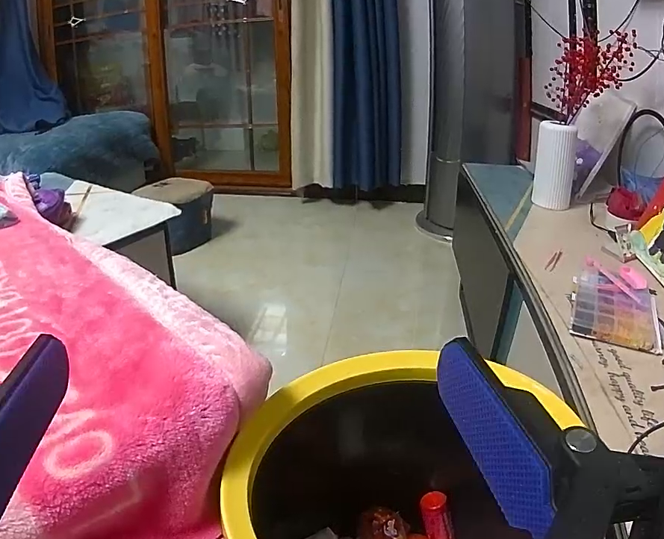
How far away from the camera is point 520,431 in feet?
0.265

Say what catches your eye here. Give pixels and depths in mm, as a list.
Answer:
- white vase (553,163): 951 mm
- pink blanket (122,397): 272 mm
- glazed door (167,8): 2207 mm
- bin (250,479): 290 mm
- long counter (623,397): 440 mm

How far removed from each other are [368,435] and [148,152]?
2321 millimetres

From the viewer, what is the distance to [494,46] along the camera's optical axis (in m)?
1.610

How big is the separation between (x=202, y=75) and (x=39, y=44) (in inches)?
44.40

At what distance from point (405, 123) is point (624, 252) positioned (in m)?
1.573

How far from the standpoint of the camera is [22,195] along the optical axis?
726 mm

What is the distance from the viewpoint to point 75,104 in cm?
247.8

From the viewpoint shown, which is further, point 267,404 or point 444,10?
point 444,10

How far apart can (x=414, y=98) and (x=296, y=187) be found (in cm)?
73.9

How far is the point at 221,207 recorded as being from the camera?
2230 millimetres

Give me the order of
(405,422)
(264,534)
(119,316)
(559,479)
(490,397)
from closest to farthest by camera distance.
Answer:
1. (559,479)
2. (490,397)
3. (264,534)
4. (119,316)
5. (405,422)

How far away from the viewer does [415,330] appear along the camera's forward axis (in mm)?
1347

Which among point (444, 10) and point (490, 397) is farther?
point (444, 10)

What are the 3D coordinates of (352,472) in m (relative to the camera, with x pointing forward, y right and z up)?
(0.427, 0.026, -0.203)

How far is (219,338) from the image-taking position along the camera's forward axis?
0.336m

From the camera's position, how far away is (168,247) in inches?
42.10

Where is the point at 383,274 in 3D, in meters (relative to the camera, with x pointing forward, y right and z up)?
(1.647, 0.186, -0.019)
